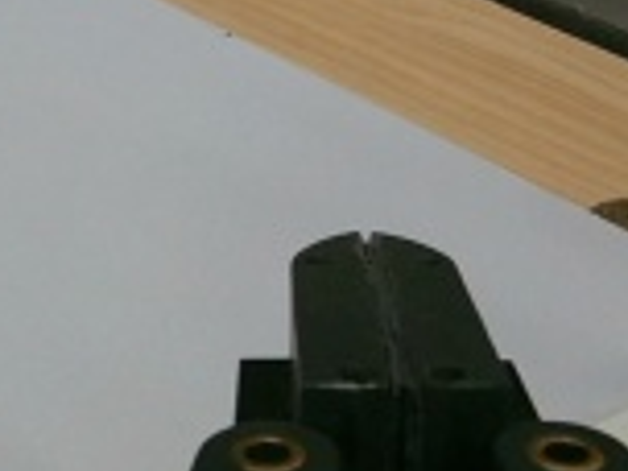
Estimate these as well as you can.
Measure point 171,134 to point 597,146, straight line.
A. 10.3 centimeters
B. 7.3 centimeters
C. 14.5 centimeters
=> C
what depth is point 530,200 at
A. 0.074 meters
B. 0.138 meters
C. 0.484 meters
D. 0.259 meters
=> D
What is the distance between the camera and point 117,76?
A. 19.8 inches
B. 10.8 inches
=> B
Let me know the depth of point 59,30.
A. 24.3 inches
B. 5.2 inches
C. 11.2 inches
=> C
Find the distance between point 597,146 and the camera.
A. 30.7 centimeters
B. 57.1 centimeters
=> A
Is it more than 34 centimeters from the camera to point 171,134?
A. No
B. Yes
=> A
